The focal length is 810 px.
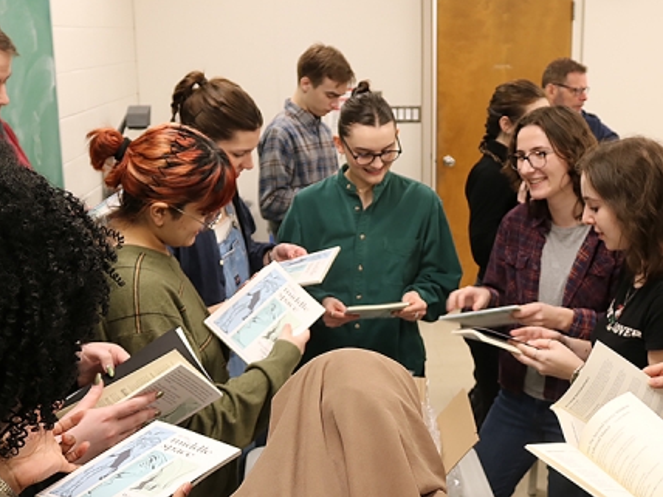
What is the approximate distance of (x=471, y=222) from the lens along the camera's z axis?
3.64m

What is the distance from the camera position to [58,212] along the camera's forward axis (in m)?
0.95

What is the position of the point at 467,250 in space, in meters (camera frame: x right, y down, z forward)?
(1.06, 0.01, 6.33)

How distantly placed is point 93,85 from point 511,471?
3.28 m

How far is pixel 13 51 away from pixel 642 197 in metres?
1.93

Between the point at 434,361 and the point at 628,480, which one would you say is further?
the point at 434,361

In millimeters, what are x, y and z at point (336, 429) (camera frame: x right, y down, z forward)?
(9, 290, 1297)

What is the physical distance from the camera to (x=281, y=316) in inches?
90.1

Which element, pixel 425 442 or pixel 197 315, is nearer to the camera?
pixel 425 442

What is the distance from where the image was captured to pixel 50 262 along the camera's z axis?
0.93 metres

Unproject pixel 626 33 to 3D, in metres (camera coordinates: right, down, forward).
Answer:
(2.23, -1.63, 6.15)

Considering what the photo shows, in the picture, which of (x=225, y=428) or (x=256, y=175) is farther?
(x=256, y=175)

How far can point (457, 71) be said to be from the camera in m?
6.04

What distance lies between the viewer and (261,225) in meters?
6.20

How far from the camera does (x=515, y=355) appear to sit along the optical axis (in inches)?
96.5

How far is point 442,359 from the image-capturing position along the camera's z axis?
5062 millimetres

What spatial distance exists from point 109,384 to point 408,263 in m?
1.31

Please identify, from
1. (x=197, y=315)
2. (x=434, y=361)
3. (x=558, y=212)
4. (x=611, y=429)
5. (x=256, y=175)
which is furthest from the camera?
(x=256, y=175)

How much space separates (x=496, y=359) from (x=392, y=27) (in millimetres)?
3495

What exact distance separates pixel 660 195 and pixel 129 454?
1.46 metres

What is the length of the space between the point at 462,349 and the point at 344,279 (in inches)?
106

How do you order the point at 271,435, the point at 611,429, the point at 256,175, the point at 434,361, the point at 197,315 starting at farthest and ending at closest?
the point at 256,175
the point at 434,361
the point at 197,315
the point at 611,429
the point at 271,435

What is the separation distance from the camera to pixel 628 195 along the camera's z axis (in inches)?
83.3
